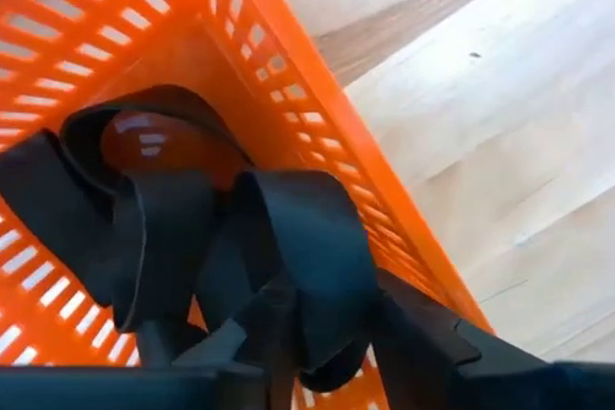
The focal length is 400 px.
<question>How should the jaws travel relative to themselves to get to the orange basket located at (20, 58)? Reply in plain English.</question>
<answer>In the tool frame, the orange basket is offset from the fingertips by 0.071m left, 0.059m up and 0.004m back.</answer>
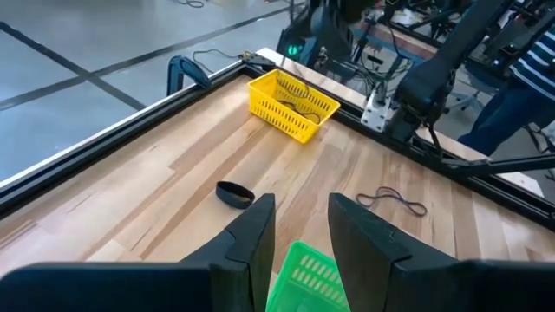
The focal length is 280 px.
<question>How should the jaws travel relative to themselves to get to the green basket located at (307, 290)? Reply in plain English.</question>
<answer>In the tool frame, the green basket is offset from the fingertips by 0.021m right, 0.191m down and 0.148m forward.</answer>
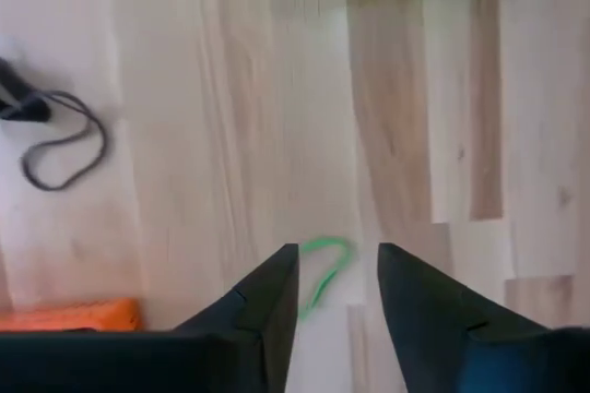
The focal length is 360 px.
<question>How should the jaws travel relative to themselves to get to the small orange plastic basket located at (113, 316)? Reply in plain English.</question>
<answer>In the tool frame, the small orange plastic basket is offset from the fingertips by 0.118m left, 0.070m down and 0.061m forward.</answer>
